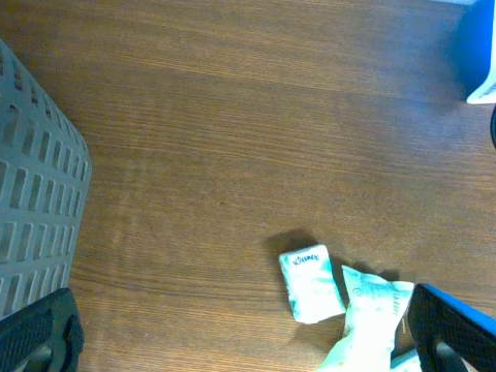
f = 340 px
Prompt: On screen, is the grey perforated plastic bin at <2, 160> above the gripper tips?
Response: Yes.

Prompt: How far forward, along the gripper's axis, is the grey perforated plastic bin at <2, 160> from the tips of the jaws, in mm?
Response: ~127 mm.

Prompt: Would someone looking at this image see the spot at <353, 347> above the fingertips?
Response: No.

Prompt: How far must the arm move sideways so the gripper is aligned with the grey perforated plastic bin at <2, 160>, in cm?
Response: Left 15.6 cm.

